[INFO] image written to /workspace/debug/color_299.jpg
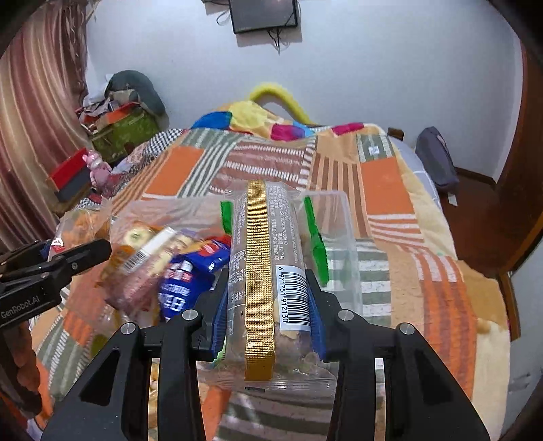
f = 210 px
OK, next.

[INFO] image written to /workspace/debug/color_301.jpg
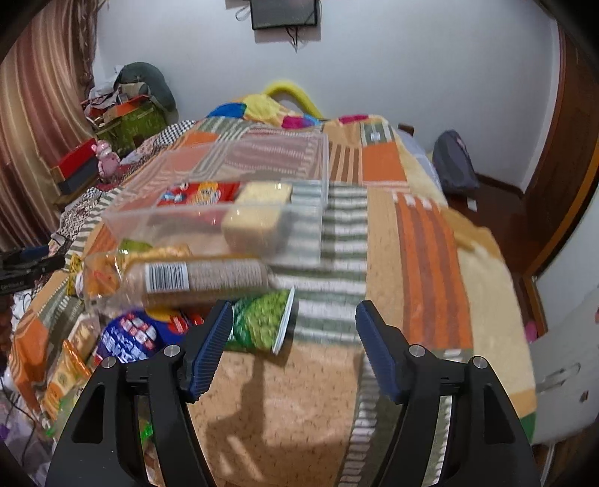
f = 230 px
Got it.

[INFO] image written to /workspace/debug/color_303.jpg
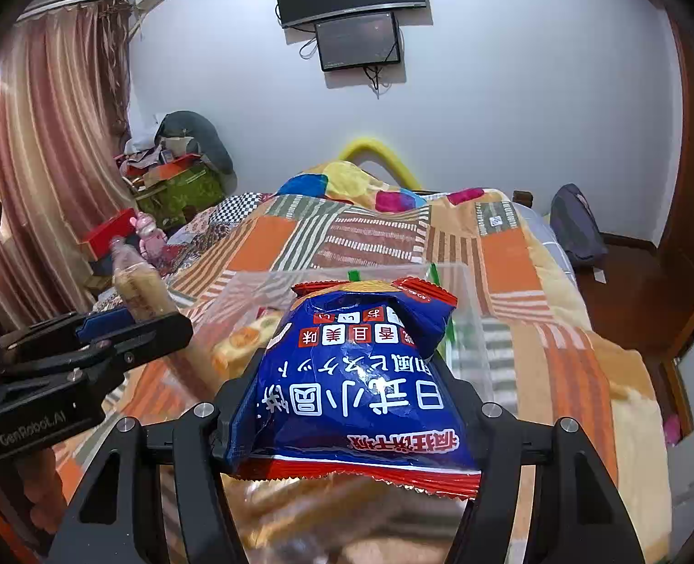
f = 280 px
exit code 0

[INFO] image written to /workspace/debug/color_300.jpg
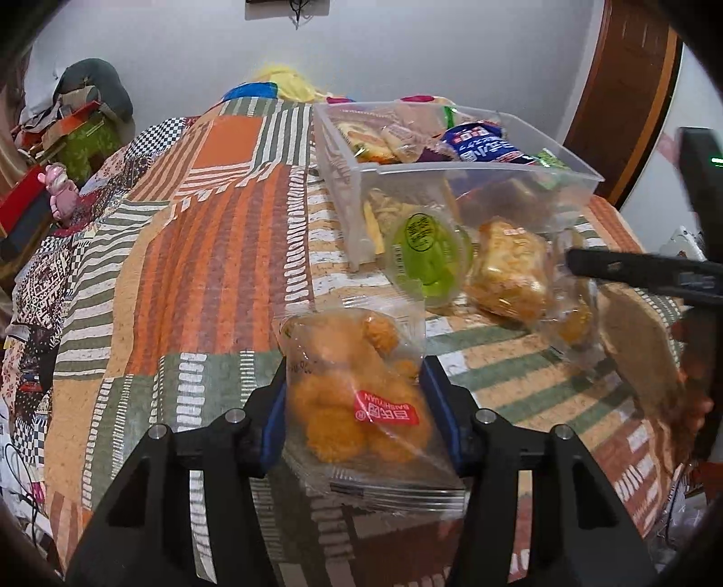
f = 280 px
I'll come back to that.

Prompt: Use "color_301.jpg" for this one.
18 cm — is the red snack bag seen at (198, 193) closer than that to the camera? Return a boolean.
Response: false

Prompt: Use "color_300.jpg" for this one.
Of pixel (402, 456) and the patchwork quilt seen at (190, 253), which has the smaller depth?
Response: pixel (402, 456)

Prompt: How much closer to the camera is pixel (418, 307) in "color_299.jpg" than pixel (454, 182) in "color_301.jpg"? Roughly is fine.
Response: 96 cm

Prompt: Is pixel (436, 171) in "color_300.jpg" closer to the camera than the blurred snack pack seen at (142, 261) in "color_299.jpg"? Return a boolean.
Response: true

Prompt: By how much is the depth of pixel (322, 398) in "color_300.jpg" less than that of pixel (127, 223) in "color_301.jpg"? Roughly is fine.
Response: 11 cm

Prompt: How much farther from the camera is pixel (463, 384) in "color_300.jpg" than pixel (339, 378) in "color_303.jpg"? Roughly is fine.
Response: 5 cm

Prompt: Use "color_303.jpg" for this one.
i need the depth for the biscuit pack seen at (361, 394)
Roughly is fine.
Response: 7 cm

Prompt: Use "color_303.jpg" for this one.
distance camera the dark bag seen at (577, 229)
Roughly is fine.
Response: 104 cm

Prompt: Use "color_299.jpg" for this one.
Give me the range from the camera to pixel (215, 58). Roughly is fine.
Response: 105 cm

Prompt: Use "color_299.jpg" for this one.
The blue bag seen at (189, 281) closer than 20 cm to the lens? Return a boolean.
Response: true

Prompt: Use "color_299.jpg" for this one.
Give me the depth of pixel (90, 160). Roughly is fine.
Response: 73 cm

